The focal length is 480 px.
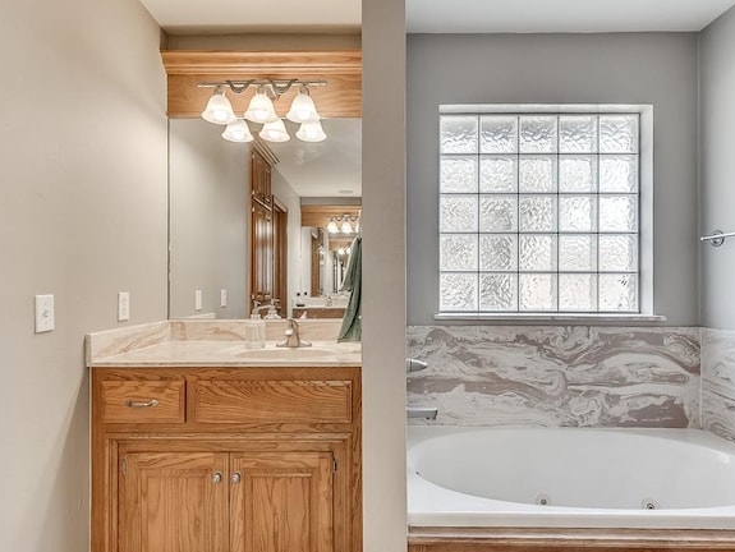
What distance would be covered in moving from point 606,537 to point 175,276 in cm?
202

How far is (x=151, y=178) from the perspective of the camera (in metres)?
2.16

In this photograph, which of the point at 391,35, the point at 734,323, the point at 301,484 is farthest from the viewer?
the point at 734,323

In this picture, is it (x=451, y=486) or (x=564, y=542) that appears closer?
(x=564, y=542)

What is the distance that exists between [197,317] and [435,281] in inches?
46.3

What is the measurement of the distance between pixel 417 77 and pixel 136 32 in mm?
1255

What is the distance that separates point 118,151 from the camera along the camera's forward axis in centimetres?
189

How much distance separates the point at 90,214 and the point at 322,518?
1357mm

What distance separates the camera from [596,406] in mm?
2265

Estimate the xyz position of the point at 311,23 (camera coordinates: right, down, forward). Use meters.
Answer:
(-0.26, -1.18, 2.21)

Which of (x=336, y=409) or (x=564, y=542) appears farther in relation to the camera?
(x=336, y=409)

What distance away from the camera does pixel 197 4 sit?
207 cm

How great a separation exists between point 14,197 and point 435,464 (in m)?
1.80

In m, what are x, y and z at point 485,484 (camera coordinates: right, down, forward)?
(0.52, 0.93, 2.13)

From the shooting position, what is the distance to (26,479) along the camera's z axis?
1.39 meters

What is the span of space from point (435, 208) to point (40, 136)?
5.14ft

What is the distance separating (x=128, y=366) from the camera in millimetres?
1692

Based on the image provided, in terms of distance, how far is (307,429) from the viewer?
1.67 m

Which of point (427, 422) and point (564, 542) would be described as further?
point (427, 422)

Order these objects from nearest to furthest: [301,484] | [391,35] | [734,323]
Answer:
[391,35], [301,484], [734,323]

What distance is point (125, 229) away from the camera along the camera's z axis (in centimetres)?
194

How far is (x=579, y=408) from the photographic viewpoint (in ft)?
7.44

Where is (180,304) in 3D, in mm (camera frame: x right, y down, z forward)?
(-911, 141, 2316)
